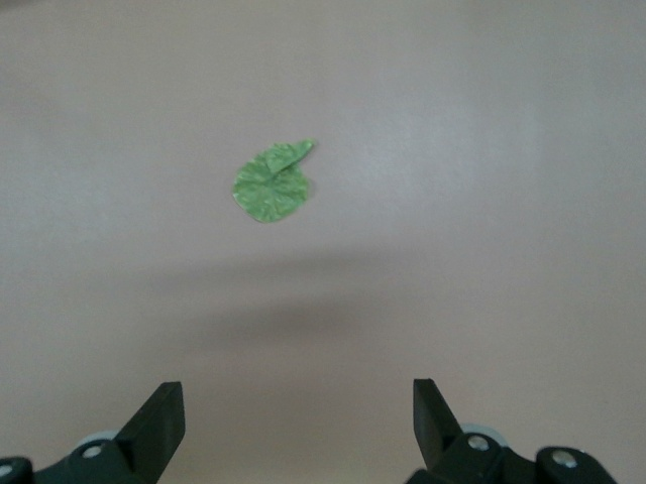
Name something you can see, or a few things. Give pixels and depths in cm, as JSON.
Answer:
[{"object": "lettuce", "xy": [274, 184], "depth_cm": 60.4}]

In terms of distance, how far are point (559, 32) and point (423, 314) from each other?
17.80 inches

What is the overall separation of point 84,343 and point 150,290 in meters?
0.156

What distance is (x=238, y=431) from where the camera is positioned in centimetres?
65.3

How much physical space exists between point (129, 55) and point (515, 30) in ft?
1.901

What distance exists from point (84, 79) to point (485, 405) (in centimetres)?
82.0

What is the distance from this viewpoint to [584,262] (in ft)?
1.903

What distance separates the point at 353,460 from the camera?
2.108ft

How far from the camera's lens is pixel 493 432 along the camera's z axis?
616 millimetres

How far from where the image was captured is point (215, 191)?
2.014ft

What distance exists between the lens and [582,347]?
594 millimetres

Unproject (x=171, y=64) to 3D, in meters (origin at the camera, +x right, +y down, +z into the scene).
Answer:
(-0.239, -0.278, 0.599)

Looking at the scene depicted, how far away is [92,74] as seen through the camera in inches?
24.03

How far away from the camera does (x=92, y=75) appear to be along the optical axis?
2.003 ft

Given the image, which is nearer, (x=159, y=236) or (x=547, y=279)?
(x=547, y=279)

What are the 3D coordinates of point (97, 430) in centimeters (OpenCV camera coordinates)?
(-39.8, 32.6, 67.4)

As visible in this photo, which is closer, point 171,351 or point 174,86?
point 174,86
